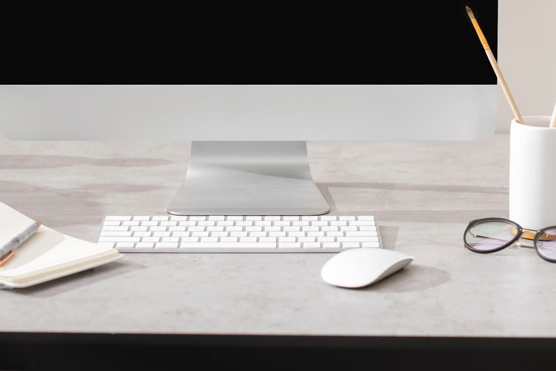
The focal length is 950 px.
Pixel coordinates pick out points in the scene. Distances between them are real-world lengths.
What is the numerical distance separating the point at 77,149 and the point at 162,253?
498mm

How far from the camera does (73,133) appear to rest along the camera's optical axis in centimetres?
111

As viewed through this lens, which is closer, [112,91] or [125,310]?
[125,310]

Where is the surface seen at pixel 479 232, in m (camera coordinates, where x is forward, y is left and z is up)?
(1.00, -0.21, -0.05)

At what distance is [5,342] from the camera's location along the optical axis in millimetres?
760

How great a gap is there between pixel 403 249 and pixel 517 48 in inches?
24.5

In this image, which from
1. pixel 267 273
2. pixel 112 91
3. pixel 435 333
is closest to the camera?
pixel 435 333

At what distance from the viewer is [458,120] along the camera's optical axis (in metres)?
1.10

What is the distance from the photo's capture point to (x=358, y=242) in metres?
0.96

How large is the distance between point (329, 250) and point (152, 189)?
32 centimetres

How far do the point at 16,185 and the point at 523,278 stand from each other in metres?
0.65

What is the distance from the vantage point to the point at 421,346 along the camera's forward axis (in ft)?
2.46

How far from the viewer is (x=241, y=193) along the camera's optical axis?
1.10m

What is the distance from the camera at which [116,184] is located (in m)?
1.22

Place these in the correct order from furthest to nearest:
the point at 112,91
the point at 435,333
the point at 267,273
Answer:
the point at 112,91 > the point at 267,273 > the point at 435,333

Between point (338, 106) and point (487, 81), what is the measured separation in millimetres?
174

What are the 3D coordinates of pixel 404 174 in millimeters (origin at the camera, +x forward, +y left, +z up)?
(1259, -167, 15)

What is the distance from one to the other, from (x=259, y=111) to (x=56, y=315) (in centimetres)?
41

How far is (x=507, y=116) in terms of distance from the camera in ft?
4.96

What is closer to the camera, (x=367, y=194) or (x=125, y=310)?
(x=125, y=310)

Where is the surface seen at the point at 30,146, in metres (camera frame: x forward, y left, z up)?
(1.42, 0.37, 0.06)

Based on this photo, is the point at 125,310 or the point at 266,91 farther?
the point at 266,91

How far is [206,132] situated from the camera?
1118mm
